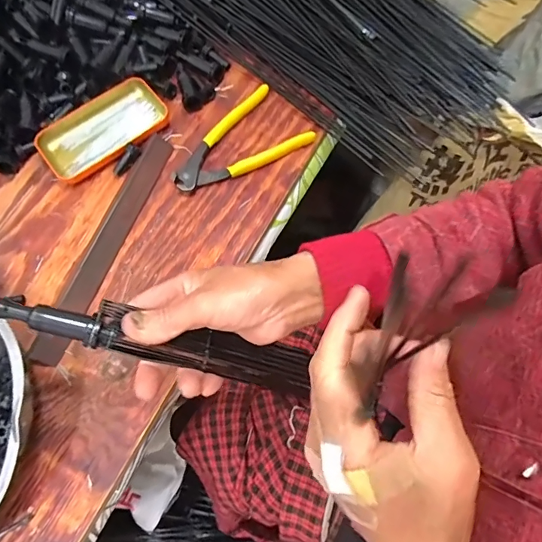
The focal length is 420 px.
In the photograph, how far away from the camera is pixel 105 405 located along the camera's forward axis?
399 millimetres

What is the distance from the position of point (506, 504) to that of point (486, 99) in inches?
18.25

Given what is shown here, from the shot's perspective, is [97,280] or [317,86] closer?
[97,280]

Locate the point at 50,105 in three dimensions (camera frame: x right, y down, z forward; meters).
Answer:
(-0.259, -0.195, 0.497)

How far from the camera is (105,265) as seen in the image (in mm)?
447

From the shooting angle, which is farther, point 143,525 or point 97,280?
point 143,525

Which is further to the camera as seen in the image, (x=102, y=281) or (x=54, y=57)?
(x=54, y=57)

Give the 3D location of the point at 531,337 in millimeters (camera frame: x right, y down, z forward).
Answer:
(137, 35, 223)

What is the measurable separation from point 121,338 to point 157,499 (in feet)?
2.748

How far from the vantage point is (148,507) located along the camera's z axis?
37.37 inches

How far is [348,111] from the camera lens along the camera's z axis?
49.6 centimetres

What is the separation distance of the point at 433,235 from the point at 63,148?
1.380ft

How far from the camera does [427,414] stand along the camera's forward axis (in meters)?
0.206

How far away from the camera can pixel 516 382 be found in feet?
0.788

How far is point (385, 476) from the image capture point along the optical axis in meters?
0.190

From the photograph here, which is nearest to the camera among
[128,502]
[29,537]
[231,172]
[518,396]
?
[518,396]

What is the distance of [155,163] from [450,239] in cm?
32.7

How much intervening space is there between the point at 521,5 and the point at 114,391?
0.744 metres

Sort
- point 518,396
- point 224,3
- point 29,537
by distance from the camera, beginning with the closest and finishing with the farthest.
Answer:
point 518,396
point 29,537
point 224,3

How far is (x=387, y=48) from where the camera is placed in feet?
1.675

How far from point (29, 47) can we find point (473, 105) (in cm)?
53.2

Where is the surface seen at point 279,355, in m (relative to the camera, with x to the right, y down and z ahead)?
(0.007, 0.069, 0.343)

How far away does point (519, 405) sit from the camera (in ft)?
0.770
